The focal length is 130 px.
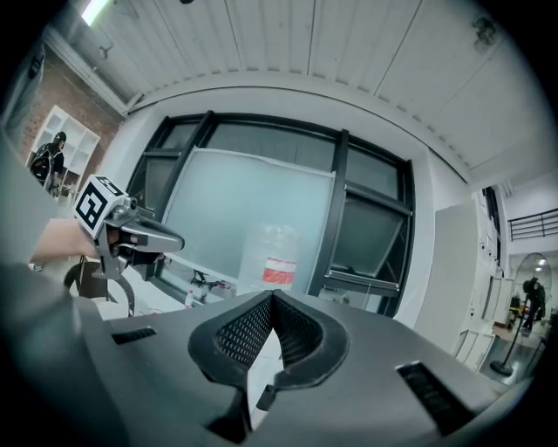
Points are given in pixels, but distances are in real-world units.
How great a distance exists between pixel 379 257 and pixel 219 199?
178.3cm

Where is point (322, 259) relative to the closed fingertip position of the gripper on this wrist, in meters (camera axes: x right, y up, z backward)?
(0.357, -0.236, -0.899)

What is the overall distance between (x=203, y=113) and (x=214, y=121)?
8.94 inches

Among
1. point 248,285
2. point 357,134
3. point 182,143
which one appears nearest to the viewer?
point 248,285

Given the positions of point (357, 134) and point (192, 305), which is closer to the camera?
point (192, 305)

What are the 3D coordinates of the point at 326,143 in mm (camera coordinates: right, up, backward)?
(557, 926, -1341)

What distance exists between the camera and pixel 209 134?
4.518 ft

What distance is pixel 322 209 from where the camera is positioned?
3.807 feet

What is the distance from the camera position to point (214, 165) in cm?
123.6

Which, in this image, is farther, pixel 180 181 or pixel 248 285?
pixel 180 181

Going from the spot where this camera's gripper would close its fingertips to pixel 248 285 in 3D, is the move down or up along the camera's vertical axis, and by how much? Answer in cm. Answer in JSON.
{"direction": "down", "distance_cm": 20.8}

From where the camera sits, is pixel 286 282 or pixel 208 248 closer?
pixel 286 282

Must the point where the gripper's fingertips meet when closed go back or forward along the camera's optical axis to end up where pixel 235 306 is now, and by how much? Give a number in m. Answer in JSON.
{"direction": "back", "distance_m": 0.029}

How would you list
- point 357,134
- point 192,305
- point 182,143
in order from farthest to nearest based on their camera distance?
1. point 182,143
2. point 357,134
3. point 192,305

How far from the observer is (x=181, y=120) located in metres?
1.409

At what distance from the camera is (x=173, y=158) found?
1.269m

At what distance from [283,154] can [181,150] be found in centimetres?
117.8

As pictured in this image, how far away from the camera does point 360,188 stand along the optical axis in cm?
107.7

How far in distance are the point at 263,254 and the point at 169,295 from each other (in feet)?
4.192

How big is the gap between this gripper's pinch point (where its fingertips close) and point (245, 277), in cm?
48.9

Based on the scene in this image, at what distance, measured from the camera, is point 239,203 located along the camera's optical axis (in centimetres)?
117.4

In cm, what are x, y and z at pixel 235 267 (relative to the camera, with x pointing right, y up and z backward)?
(-37.7, -39.0, -110.6)

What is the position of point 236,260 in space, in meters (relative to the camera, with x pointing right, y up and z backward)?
(-0.368, -0.328, -1.113)

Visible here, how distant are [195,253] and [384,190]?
7.024 feet

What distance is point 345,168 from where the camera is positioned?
43.32 inches

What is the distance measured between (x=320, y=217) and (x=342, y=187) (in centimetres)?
33.6

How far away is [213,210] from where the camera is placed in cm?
117.1
